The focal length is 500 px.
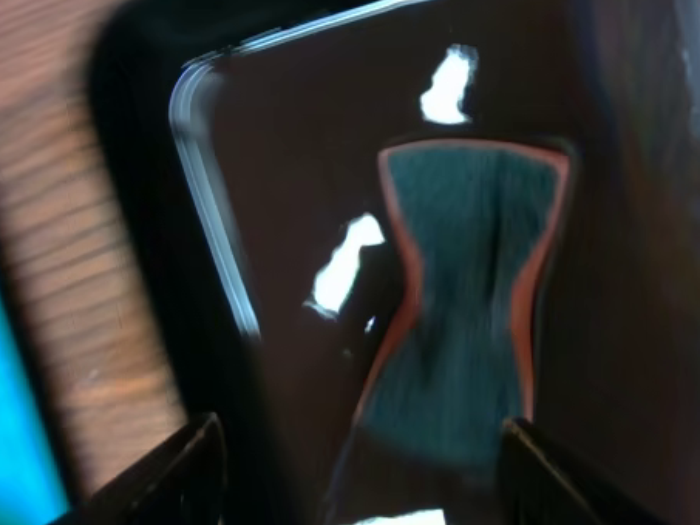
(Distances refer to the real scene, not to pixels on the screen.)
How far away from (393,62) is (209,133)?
0.066 metres

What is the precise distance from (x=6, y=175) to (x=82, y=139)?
0.116 ft

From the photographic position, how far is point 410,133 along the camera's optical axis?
0.525 feet

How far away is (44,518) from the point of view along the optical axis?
208 mm

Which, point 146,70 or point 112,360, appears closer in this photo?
point 146,70

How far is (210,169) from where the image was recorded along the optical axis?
17.2cm

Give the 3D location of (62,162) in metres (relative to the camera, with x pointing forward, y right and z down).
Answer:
(0.186, -0.107, -0.037)

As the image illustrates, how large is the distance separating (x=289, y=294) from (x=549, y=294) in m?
0.086

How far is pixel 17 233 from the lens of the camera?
194 millimetres

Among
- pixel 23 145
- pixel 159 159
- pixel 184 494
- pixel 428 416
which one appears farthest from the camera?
pixel 23 145

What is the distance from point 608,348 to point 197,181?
147mm

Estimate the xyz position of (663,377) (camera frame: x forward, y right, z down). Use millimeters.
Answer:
(156, 99, 36)

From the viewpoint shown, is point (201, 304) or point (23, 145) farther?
point (23, 145)

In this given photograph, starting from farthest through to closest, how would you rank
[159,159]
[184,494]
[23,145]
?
[23,145] > [159,159] > [184,494]

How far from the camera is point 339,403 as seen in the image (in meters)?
0.178

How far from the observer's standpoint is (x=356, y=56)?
15.9cm

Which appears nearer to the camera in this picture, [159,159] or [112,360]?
[159,159]

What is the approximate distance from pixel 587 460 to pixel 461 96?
0.126 meters

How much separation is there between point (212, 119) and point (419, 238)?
0.083m

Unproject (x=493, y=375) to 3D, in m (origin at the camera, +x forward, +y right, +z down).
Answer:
(0.139, 0.040, 0.032)

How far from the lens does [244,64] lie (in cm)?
16.5

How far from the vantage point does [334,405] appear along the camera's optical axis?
0.178 m

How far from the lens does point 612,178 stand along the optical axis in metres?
0.151
